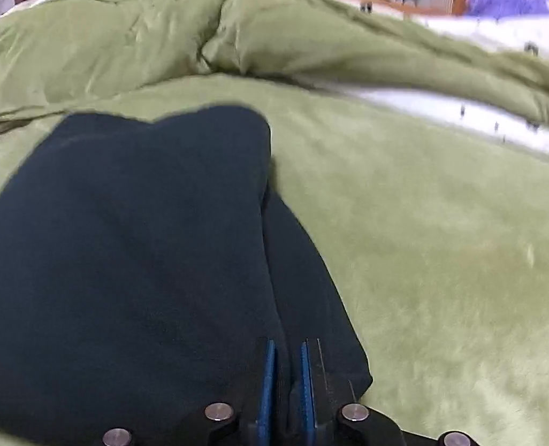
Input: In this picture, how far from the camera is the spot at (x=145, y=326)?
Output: About 0.150 m.
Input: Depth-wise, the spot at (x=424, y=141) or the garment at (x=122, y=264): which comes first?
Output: It's the garment at (x=122, y=264).
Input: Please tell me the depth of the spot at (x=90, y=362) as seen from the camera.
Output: I'd say 0.133 m.
